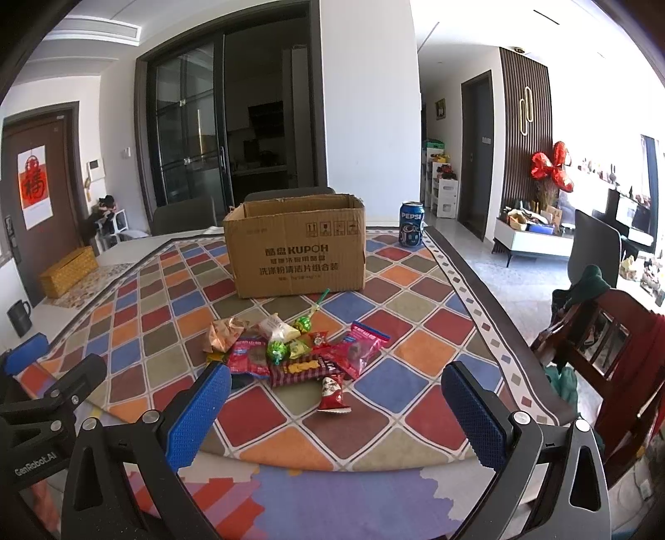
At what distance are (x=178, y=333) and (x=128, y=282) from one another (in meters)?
0.377

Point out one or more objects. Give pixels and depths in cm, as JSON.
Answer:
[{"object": "box", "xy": [297, 254], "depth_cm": 41.0}]

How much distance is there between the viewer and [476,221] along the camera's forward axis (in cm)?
300.4

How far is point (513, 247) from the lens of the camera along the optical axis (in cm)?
195.7

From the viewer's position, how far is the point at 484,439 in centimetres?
6.4

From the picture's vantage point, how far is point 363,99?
1240mm

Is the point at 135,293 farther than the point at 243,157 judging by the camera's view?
No

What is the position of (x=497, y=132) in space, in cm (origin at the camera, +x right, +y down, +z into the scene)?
(168.3, -160.6, 192.0)

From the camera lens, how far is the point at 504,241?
2.081 meters

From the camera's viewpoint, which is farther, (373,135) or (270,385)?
(373,135)

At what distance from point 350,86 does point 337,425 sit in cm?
165.8

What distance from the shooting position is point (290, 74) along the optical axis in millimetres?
1342

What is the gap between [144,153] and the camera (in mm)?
1443

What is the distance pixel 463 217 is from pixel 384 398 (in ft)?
12.222

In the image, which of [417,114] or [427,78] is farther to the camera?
[427,78]

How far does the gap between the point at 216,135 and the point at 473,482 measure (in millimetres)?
2066

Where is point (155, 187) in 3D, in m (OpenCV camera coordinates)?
(-1.514, -0.828, 1.643)

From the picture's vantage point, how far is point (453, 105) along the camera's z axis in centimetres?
277.7
